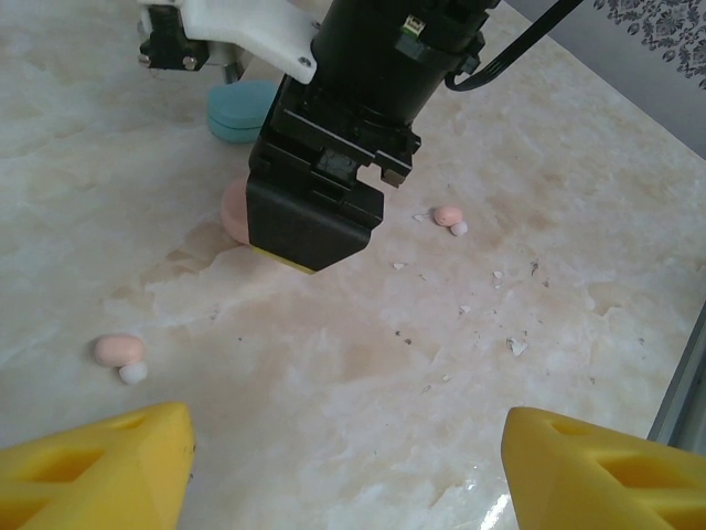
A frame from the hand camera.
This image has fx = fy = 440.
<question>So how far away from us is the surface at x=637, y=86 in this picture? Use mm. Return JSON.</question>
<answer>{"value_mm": 618}</answer>
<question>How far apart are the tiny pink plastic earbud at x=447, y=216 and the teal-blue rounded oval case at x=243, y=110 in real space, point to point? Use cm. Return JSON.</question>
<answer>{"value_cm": 16.5}</answer>
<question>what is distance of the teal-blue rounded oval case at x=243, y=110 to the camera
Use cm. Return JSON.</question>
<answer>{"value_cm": 29.7}</answer>
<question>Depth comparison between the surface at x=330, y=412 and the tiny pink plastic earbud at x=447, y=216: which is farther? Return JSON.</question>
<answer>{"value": "tiny pink plastic earbud at x=447, y=216"}</answer>
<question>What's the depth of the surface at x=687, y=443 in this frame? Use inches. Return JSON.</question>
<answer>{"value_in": 11.8}</answer>
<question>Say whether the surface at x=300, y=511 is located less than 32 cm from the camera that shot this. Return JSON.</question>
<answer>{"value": true}</answer>
